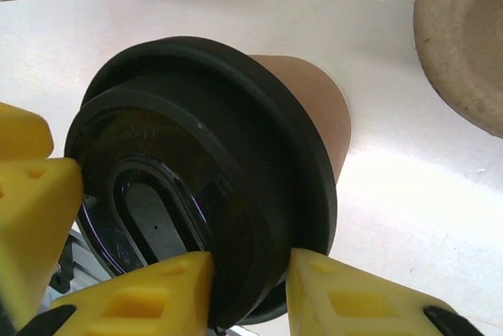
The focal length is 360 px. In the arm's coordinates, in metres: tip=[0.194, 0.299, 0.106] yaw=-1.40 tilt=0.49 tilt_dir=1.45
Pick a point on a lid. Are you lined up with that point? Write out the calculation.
Lid: pixel (192, 186)
Spot straight below the gripper: (249, 268)
Error right in the image ≈ -0.011 m
Error up in the image ≈ 0.024 m
Image right, in the arm's axes = (cos(yaw), sin(yaw)) = (cos(-1.40), sin(-1.40)) = (0.170, -0.985)
Image up, in the arm's axes = (-sin(yaw), cos(yaw)) = (0.985, 0.170)
Move = error right · image right + error up · image up = -0.011 · (0.170, -0.985) + 0.024 · (0.985, 0.170) = (0.022, 0.015) m
New position = tip + move = (0.194, 0.299) + (0.022, 0.015) = (0.216, 0.314) m
Distance to move = √(0.022² + 0.015²) = 0.027 m
Lined up (within 0.02 m)? 0.027 ≥ 0.02, so no
